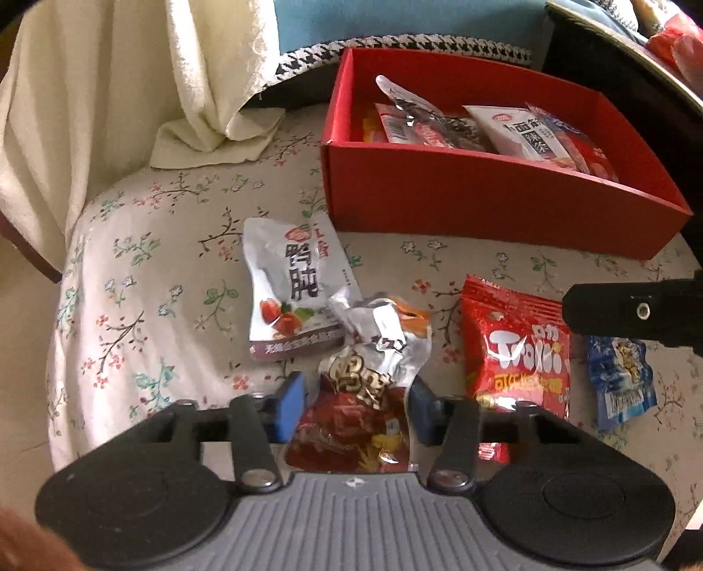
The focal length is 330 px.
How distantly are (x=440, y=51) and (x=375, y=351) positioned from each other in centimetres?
31.7

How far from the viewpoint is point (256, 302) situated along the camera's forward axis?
0.17 metres

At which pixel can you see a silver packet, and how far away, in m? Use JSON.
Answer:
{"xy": [292, 286], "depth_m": 0.179}

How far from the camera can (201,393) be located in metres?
0.16

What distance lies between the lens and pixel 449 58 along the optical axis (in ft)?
0.77

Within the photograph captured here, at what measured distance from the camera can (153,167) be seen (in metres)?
0.26

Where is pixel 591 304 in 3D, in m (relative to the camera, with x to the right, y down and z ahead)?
(0.082, 0.000, 0.091)

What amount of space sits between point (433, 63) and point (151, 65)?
0.26 m

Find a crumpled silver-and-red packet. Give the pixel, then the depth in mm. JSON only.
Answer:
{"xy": [365, 395], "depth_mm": 134}

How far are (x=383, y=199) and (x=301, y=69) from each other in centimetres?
16.9

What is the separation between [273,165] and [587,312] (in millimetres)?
243

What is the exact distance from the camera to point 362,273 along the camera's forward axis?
196 mm

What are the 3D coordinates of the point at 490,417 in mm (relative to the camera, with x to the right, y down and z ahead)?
(42, 35, 90)

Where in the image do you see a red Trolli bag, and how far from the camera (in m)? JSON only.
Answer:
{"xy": [516, 352], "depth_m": 0.156}

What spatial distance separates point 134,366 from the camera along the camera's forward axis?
16.7 centimetres

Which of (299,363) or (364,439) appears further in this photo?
(299,363)

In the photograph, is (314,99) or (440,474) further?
(314,99)

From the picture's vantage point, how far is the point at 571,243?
0.20 metres

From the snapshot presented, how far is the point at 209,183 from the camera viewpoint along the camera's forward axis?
0.780ft

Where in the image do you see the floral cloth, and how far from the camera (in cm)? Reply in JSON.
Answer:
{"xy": [145, 272], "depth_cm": 19.7}

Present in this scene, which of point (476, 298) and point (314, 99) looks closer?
point (476, 298)
